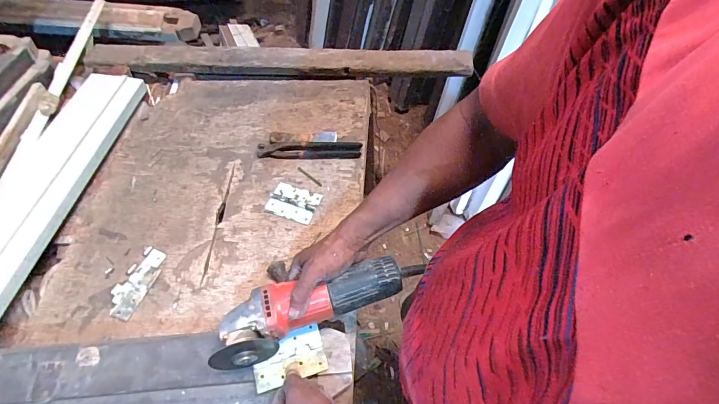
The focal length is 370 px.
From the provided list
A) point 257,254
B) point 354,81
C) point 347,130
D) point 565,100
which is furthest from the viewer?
point 354,81

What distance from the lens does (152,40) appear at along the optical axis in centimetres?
126.0

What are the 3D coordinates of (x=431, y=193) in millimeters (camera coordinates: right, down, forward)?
(86, -10, 442)

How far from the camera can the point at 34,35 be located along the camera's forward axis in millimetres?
1209

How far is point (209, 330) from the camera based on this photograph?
0.600 metres

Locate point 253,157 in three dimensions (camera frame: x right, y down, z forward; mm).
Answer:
(-229, -97, 796)

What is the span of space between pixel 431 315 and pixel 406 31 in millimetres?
1235

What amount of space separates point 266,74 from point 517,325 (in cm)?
87.9

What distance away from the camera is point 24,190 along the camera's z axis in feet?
2.741

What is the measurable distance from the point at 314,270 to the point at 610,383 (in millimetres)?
342

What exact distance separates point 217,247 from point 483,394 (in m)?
0.543

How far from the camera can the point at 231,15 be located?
2168mm

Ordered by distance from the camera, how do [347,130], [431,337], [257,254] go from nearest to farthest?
[431,337] < [257,254] < [347,130]

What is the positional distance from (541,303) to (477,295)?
71mm

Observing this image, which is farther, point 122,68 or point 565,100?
point 122,68

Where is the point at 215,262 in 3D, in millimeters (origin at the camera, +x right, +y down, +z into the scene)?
(-260, 109, 666)

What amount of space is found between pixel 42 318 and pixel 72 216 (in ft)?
0.736

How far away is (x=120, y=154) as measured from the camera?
0.814 meters

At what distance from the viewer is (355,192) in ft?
2.406

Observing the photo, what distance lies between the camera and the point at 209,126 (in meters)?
0.852

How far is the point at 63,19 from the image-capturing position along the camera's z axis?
1.223 metres

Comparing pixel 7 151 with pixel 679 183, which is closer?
pixel 679 183

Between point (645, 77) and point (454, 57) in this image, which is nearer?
point (645, 77)
